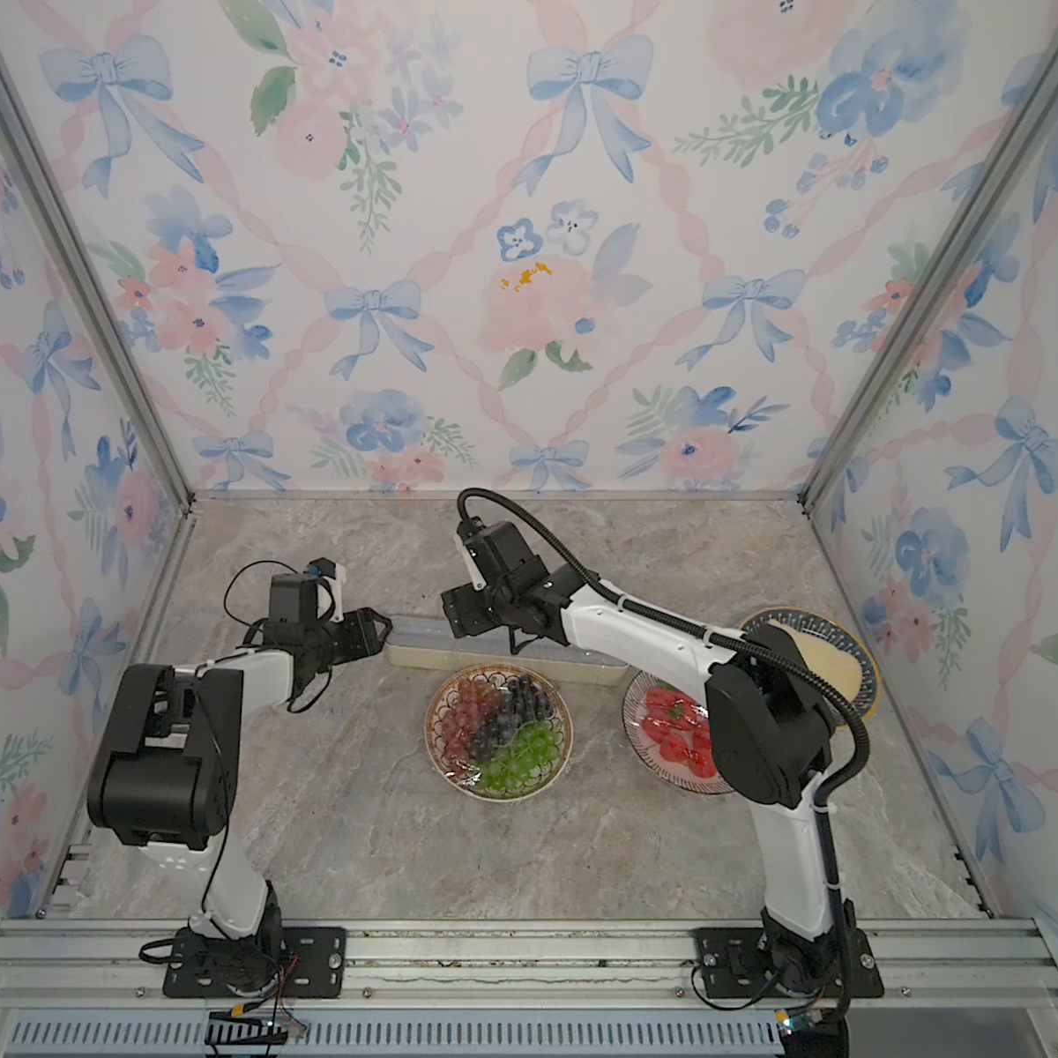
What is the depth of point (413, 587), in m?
1.100
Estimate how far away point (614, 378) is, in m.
1.080
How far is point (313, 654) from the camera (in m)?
0.784
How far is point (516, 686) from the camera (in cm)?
92.8
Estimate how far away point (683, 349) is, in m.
1.045
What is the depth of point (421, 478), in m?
1.252
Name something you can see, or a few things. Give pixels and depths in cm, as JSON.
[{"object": "round plate with grapes", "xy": [501, 714], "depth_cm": 89.6}, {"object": "mixed colour grapes", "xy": [482, 716], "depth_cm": 92.6}]
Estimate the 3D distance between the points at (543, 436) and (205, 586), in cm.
64.1
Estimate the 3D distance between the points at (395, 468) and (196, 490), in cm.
39.3
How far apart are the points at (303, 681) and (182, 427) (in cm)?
63.3
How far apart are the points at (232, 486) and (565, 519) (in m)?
0.637
